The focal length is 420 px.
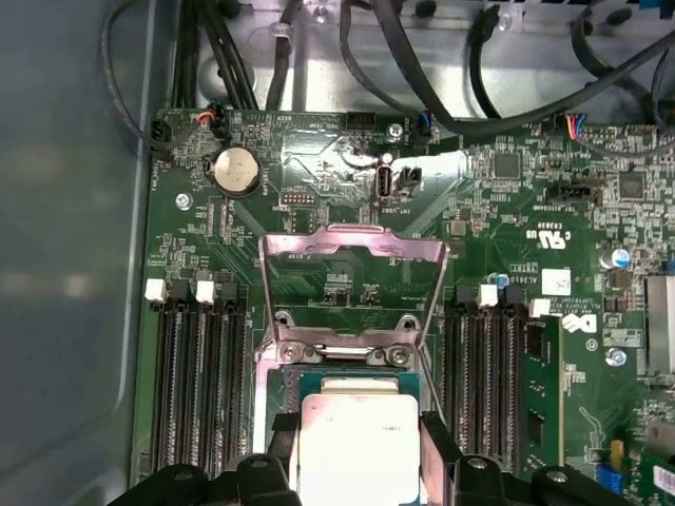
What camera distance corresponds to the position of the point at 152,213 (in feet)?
0.617

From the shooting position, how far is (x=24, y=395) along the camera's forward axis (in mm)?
119

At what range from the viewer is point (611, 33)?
0.213 m

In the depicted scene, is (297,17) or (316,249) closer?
(316,249)

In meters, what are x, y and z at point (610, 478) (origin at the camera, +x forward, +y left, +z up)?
(0.172, -0.114, -0.092)

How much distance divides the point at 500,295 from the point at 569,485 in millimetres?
86

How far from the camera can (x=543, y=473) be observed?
4.06 inches

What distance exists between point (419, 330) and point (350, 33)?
150mm

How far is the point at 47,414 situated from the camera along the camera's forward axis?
12.9 cm

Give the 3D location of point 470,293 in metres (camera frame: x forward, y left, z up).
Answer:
(0.169, -0.055, -0.015)

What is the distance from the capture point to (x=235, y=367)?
18.1cm

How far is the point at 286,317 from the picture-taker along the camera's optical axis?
183mm

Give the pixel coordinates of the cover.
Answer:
(353, 246)

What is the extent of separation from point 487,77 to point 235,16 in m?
0.133

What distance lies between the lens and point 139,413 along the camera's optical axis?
0.587 feet

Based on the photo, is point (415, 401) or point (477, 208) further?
point (477, 208)

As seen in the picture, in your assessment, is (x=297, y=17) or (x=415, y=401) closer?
(x=415, y=401)

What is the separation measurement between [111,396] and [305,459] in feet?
0.272
